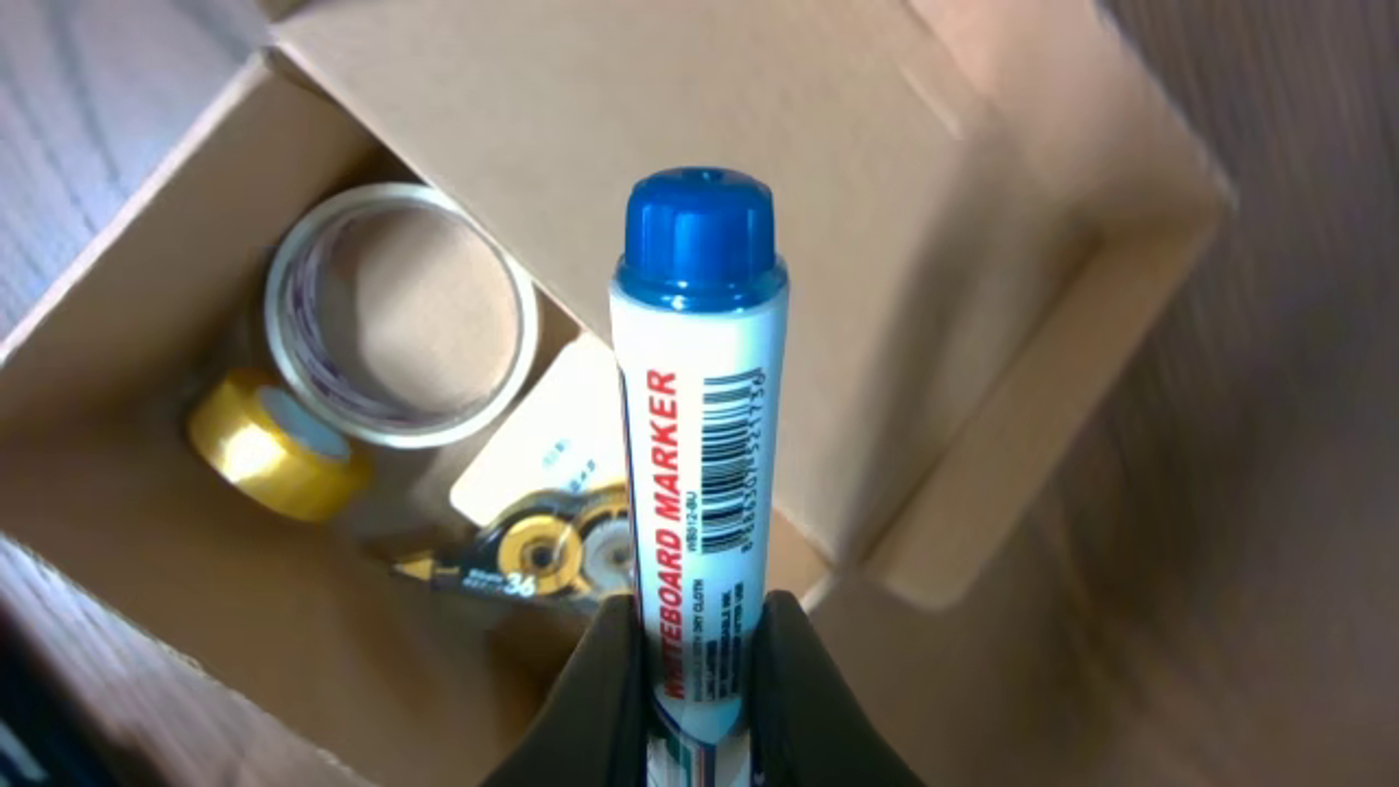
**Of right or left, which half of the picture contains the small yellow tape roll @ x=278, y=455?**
left

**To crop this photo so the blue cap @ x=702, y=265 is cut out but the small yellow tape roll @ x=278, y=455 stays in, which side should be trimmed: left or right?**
right

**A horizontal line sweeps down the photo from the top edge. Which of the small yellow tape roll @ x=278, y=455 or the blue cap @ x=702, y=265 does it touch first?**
the blue cap

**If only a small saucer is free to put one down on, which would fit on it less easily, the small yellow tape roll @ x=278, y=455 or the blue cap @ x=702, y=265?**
the small yellow tape roll

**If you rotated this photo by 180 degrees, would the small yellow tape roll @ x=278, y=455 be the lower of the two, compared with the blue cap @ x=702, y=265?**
no

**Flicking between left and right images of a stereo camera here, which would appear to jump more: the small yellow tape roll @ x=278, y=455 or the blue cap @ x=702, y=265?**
the blue cap

